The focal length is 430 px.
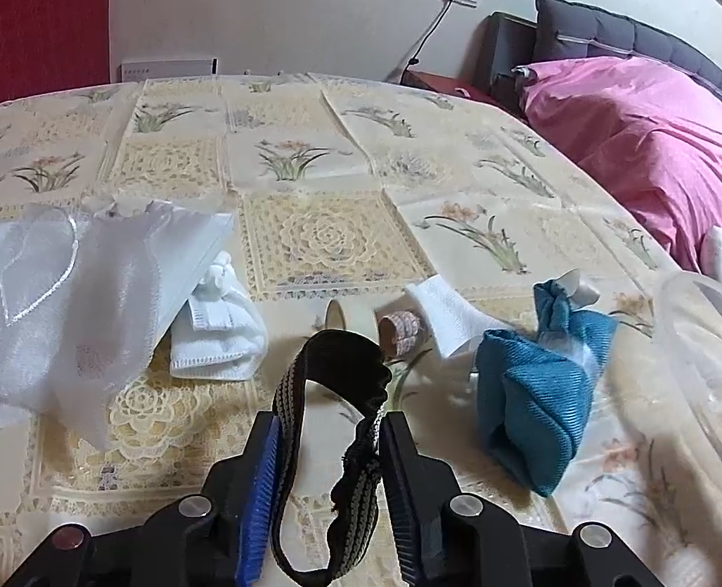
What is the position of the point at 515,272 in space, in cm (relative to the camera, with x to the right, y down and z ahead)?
(10.2, -1.5, 27.4)

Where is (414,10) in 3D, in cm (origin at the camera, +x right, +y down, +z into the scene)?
(23.0, -113.7, 147.1)

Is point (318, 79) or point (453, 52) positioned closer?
point (318, 79)

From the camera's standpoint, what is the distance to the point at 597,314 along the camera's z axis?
191 mm

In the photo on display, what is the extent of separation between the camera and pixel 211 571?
0.06 meters

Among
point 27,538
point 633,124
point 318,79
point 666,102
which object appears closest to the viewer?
point 27,538

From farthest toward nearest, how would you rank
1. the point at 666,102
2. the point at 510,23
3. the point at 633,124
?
the point at 510,23 > the point at 666,102 > the point at 633,124

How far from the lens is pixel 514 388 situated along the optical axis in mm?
150

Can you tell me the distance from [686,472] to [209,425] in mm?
251

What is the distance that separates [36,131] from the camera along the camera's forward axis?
0.997ft

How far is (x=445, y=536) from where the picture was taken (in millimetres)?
70

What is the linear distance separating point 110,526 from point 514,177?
0.41 meters

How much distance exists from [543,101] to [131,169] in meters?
1.44

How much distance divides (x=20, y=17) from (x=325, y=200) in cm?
100.8

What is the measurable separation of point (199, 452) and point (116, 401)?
4.2 centimetres

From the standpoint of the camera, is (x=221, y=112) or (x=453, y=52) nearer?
(x=221, y=112)

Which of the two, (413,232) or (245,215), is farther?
(413,232)

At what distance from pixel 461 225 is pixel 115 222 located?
0.22m

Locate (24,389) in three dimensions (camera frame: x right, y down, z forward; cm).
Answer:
(-13.5, 3.7, 13.3)

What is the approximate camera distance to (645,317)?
0.28 meters

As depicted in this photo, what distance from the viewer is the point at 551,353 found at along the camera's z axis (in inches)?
6.45

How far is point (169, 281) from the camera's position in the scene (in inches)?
6.02

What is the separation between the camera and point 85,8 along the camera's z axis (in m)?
0.98
